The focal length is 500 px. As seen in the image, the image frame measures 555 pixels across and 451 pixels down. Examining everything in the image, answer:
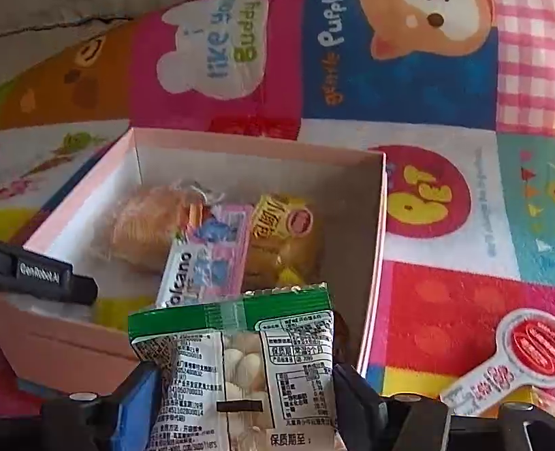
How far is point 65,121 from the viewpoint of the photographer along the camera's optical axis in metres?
0.564

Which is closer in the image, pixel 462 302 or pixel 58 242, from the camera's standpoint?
pixel 58 242

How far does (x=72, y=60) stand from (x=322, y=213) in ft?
1.309

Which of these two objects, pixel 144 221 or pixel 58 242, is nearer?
pixel 58 242

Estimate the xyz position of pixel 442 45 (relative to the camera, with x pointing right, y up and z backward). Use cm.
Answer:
(16.5, 17.9, -46.4)

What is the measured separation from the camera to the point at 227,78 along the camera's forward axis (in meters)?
0.525

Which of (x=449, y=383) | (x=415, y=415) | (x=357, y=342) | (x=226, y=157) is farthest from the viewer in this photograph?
(x=226, y=157)

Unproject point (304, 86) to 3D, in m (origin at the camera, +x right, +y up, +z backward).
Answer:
(0.028, 0.142, -0.508)

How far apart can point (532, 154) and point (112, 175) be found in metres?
0.383

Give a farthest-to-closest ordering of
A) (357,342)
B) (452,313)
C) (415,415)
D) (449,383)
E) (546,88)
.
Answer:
(546,88) → (452,313) → (449,383) → (357,342) → (415,415)

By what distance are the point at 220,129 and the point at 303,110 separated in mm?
88

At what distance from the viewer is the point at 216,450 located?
0.116 metres

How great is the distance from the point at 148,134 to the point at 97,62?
0.242 meters

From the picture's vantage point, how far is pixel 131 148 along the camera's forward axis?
380 millimetres

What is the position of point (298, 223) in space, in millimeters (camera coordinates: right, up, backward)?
(14, 1, -332)

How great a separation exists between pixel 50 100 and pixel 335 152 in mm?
394

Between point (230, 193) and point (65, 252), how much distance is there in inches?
5.24

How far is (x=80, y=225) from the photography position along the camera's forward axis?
0.320 meters

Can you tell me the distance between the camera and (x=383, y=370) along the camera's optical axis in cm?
28.6

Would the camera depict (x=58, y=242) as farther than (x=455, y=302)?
No

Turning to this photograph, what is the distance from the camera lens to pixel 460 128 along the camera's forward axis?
1.570 ft

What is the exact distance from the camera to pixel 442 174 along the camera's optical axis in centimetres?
45.1

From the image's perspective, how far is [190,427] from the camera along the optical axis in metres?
0.119
